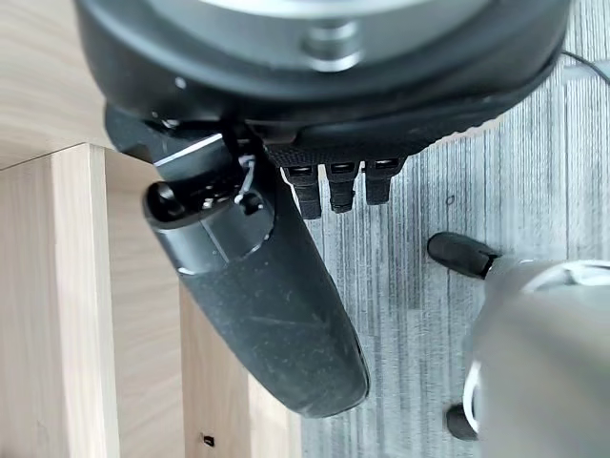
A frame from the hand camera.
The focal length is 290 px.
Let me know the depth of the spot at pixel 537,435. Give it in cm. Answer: about 15.6 centimeters
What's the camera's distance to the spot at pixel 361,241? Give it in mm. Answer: about 644 millimeters
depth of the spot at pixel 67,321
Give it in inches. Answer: about 13.5 inches
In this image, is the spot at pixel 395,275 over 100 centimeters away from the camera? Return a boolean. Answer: false
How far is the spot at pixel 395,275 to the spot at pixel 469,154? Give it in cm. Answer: about 27.7 centimeters
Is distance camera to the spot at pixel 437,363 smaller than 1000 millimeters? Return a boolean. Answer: true
